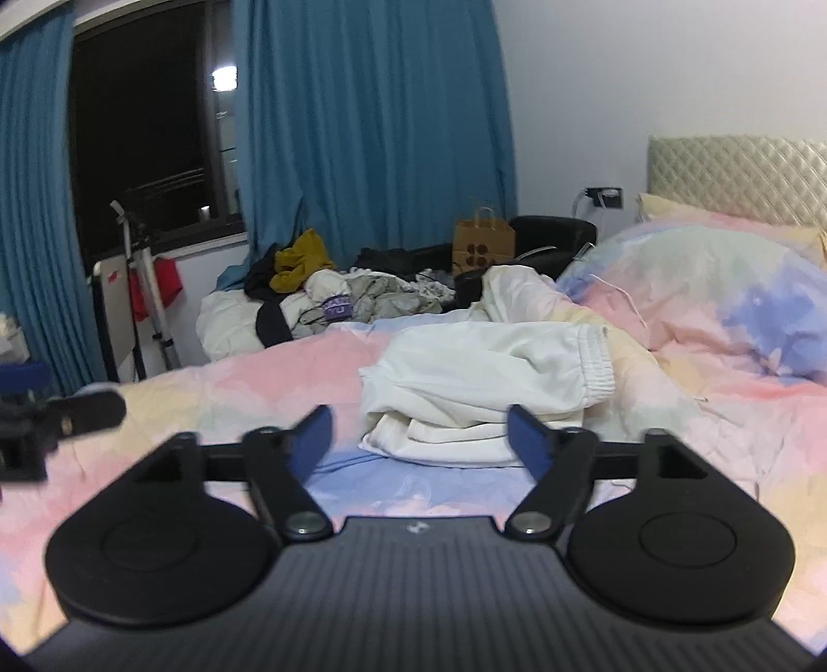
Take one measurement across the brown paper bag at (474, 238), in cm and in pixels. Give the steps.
True span ≈ 31.3 cm
Opposite edges: (453, 244), (512, 229)
Span in pixels = √((512 - 453)² + (244 - 229)²) = 61 px
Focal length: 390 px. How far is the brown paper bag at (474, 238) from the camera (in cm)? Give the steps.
Depth = focal length × true span / span in pixels = 390 × 31.3 / 61 = 200.1 cm
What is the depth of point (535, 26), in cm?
162.3
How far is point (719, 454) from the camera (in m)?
0.354
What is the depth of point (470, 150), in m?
2.065
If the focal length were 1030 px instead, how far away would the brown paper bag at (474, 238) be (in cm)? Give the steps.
Depth = focal length × true span / span in pixels = 1030 × 31.3 / 61 = 528.5 cm
